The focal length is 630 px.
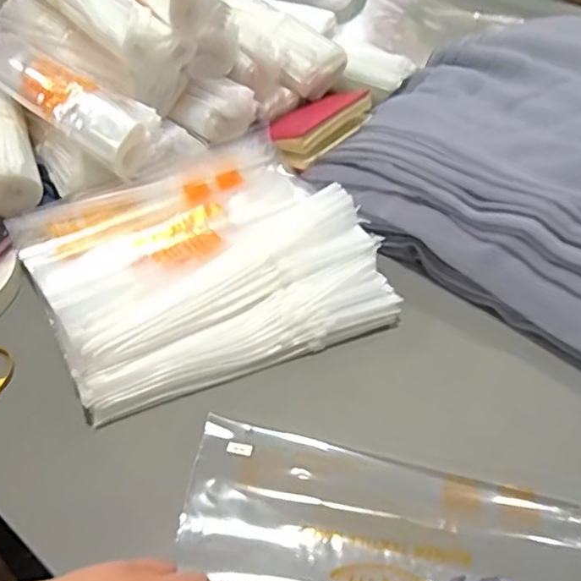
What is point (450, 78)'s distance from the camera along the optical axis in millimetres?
850

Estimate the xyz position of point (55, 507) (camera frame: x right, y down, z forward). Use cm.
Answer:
(-22.8, 21.0, 58.5)

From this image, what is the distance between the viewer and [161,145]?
0.708 metres

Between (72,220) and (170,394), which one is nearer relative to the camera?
(170,394)

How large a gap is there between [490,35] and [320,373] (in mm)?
576

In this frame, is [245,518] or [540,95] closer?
[245,518]

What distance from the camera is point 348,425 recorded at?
585 mm

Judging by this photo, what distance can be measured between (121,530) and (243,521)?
0.212 m

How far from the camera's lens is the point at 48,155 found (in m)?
0.742

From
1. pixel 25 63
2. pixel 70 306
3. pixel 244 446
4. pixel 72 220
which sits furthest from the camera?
pixel 25 63

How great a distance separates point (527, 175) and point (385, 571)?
0.426 meters

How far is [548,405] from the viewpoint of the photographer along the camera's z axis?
0.593m

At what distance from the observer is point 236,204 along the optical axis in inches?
27.62

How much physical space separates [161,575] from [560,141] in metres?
0.609

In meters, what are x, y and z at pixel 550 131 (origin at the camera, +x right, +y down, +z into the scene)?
(0.287, -0.175, 0.747)

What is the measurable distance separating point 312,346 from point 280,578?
213 millimetres

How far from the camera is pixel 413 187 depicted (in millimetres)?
673

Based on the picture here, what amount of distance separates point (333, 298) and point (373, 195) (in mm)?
146

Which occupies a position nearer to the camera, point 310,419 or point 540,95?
point 310,419

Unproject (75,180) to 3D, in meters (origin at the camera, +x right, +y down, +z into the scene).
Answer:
(-0.245, -0.125, 0.712)

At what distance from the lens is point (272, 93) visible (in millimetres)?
829

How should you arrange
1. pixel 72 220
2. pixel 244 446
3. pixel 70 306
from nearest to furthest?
pixel 244 446, pixel 70 306, pixel 72 220

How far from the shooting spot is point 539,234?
1.991ft
